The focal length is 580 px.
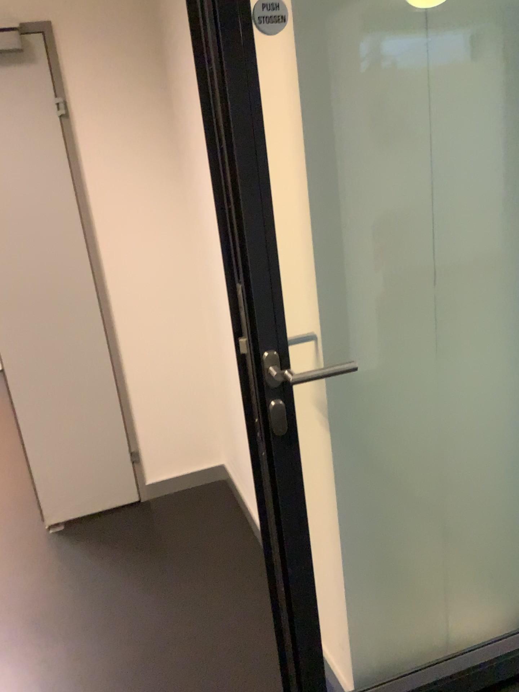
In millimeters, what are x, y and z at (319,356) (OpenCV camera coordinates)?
(138, 42, 1312)

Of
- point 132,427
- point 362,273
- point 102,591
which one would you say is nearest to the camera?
point 362,273

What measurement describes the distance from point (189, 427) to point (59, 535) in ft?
2.41

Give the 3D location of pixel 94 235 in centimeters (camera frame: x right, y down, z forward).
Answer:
(-67, -43, 238)

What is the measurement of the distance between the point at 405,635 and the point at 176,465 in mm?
1502

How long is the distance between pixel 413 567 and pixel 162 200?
66.7 inches

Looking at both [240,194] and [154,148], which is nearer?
[240,194]

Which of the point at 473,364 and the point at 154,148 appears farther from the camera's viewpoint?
the point at 154,148

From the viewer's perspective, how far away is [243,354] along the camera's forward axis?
1.09 metres

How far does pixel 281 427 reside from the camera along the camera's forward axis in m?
1.11

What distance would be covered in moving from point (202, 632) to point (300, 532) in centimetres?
92

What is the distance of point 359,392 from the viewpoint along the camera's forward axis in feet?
4.24

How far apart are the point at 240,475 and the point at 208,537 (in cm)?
37

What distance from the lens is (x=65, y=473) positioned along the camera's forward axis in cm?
257

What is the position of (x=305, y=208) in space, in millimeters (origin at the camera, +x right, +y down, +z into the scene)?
(95, -264, 1168)

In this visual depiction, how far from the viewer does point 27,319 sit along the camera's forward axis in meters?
2.36

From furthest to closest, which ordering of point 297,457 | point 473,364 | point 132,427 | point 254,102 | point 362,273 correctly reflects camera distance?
point 132,427, point 473,364, point 362,273, point 297,457, point 254,102

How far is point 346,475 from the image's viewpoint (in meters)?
1.33

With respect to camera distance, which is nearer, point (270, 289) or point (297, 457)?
point (270, 289)

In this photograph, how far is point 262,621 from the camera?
1878 millimetres

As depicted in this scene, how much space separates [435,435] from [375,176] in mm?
631

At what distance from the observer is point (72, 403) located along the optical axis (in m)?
2.51

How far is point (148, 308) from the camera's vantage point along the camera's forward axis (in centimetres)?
254
